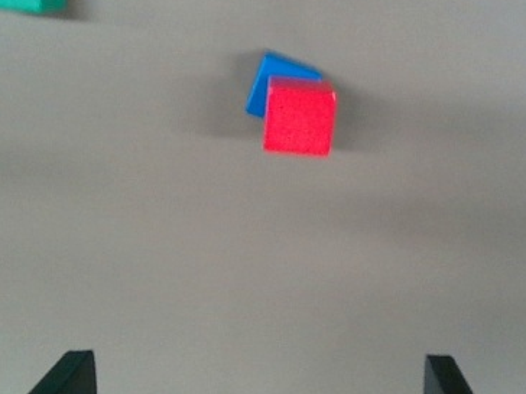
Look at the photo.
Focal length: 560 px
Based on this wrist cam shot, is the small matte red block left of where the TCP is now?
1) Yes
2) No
2

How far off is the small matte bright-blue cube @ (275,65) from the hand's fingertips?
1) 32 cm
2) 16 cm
1

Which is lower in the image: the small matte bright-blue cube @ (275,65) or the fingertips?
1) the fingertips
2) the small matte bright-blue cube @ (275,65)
1

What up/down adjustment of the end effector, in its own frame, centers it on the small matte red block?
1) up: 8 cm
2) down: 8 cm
1

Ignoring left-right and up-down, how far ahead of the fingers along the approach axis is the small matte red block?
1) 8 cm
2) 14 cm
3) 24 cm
3

